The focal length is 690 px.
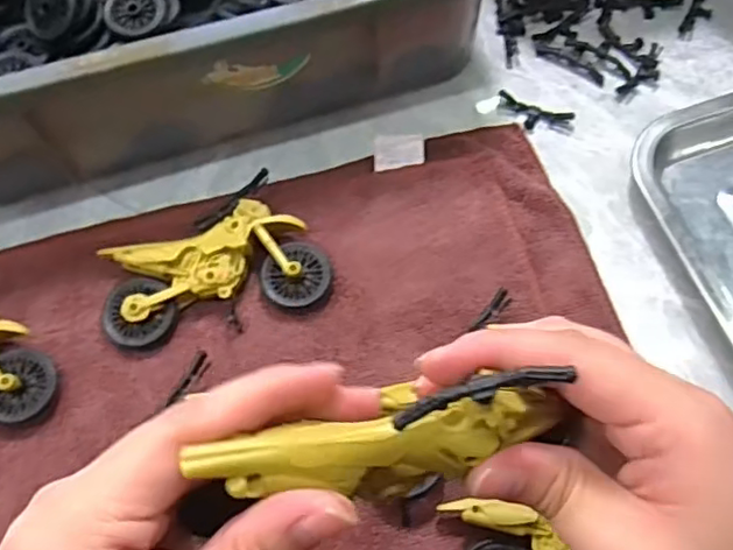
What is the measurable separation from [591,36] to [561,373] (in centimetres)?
34.9

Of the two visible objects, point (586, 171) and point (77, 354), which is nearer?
point (77, 354)

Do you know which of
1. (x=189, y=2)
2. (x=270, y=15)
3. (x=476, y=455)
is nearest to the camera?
(x=476, y=455)

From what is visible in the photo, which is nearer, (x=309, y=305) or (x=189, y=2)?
(x=309, y=305)

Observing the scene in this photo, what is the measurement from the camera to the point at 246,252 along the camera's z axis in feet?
1.259

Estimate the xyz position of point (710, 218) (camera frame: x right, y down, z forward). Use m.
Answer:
(0.204, -0.034, 0.395)

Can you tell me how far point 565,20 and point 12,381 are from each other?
39.6 cm

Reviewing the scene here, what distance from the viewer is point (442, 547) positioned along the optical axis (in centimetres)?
32.5

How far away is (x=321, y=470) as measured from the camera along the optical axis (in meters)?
0.183

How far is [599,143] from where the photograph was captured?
0.424 meters

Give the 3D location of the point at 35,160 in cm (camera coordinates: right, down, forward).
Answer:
(-18.1, -6.3, 40.0)

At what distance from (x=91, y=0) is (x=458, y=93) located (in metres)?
0.236

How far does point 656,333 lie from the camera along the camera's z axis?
1.217 ft

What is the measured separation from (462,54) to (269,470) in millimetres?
326

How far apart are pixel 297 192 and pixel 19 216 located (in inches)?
6.39

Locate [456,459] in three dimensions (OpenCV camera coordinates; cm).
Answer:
(2.5, 5.2, 19.1)

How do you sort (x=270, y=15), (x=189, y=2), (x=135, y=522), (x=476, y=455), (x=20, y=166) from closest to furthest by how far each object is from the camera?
(x=135, y=522)
(x=476, y=455)
(x=270, y=15)
(x=20, y=166)
(x=189, y=2)

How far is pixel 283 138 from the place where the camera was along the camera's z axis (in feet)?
1.437

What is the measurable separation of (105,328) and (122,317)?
0.046 ft

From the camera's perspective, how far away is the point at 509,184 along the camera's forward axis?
0.405m

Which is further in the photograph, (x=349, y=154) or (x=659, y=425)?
(x=349, y=154)

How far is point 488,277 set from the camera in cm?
38.1

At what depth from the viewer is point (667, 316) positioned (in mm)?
374
